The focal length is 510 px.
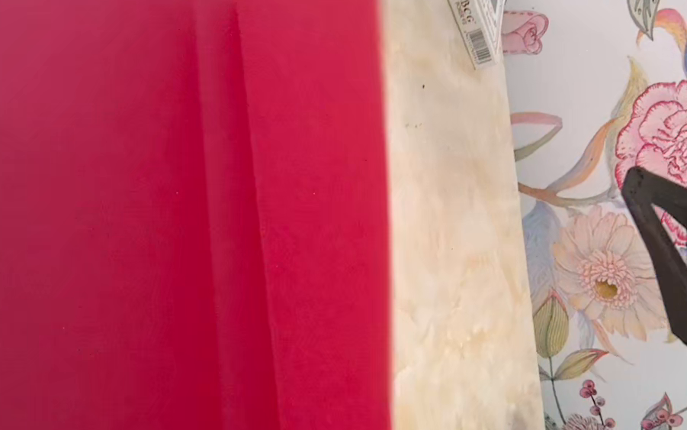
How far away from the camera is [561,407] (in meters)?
0.555

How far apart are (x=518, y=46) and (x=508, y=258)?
26.5cm

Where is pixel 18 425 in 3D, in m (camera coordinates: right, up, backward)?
(-0.068, -0.042, -0.110)

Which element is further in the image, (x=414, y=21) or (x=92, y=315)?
(x=414, y=21)

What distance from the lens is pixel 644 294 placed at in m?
0.515

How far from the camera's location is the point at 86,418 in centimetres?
12.1

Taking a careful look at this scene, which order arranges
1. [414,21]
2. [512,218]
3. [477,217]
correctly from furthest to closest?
[512,218] > [477,217] > [414,21]

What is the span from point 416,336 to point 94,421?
18.3 cm

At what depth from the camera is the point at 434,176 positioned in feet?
1.076

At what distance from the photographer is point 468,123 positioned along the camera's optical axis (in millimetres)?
398

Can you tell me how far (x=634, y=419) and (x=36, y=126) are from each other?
0.593 meters

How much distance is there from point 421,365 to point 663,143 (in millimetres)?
400

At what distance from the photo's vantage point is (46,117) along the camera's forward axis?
0.127 m

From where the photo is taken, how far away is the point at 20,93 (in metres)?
0.123

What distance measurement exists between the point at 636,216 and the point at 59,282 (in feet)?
0.719

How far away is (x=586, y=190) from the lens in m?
0.551

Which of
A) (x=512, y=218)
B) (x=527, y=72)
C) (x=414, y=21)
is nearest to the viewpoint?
(x=414, y=21)

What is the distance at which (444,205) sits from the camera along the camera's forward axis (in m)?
0.333

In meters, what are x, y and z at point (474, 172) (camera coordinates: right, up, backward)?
(0.103, 0.029, -0.396)

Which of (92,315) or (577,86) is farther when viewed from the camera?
(577,86)

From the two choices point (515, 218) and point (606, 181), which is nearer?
point (515, 218)

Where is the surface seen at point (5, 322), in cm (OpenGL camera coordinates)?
(-7.0, -2.2, -11.2)
